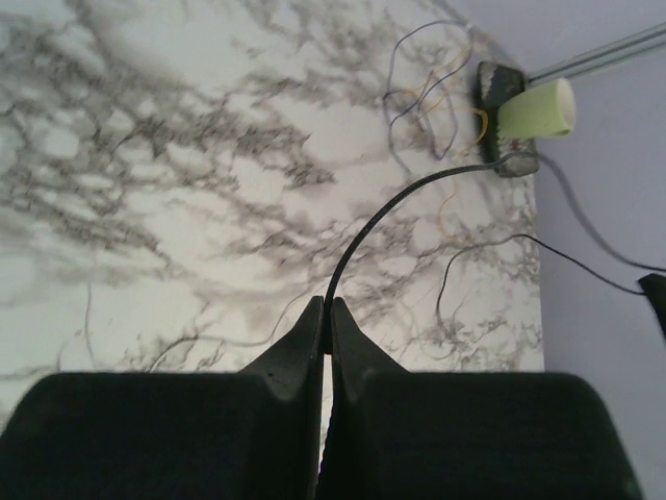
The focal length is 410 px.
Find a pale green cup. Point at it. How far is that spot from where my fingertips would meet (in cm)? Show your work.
Where the fingertips would meet: pixel (315, 300), depth ≈ 15.0 cm
Pale green cup: pixel (542, 111), depth ≈ 64.8 cm
Forward = object depth − fingertip depth = 64.8 − 15.0 = 49.8 cm
Right of the fingertips ≈ 34.3 cm
Down from the fingertips ≈ -24.1 cm
Distance = √(forward² + right² + down²) = √(49.8² + 34.3² + (-24.1)²) = 65.1 cm
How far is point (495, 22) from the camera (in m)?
0.730
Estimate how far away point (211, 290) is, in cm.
33.6
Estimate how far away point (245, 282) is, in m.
0.358
